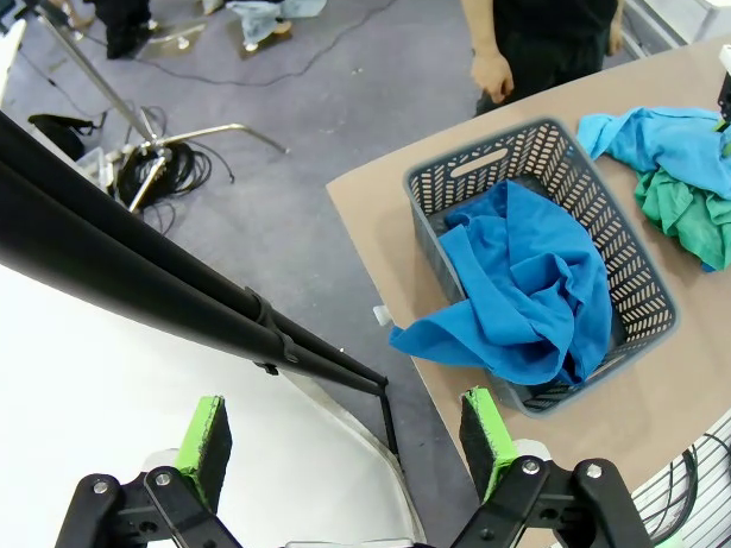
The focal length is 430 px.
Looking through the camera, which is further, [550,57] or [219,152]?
[219,152]

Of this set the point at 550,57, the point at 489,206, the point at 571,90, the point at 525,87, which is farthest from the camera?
the point at 525,87

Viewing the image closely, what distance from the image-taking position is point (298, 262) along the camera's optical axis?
1.555m

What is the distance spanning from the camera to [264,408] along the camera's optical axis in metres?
0.919

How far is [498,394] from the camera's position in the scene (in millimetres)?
486

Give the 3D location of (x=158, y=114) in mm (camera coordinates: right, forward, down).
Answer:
(-1034, 1890, -799)

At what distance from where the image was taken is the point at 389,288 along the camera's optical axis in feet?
1.850

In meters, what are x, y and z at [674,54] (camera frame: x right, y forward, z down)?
(0.647, 0.650, -0.465)

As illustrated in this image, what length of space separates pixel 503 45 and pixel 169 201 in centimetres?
147.8

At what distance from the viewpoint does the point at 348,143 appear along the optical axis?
1.685m

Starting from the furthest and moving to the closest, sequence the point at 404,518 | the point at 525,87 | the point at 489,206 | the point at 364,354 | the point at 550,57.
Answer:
the point at 364,354 → the point at 404,518 → the point at 525,87 → the point at 550,57 → the point at 489,206

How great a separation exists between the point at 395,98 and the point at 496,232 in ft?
4.619

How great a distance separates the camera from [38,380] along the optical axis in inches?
14.05

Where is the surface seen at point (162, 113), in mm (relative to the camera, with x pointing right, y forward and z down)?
(-1012, 1887, -801)

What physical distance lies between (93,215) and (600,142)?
0.649 m

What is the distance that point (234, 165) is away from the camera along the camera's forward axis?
1724 millimetres

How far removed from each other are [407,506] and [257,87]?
5.951 ft

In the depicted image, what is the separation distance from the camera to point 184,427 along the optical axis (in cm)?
55.5

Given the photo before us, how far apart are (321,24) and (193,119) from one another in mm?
807

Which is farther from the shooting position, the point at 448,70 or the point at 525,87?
the point at 448,70

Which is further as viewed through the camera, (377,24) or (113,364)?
(377,24)

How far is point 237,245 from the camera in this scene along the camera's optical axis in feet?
5.278

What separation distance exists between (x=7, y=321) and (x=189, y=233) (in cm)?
130.9
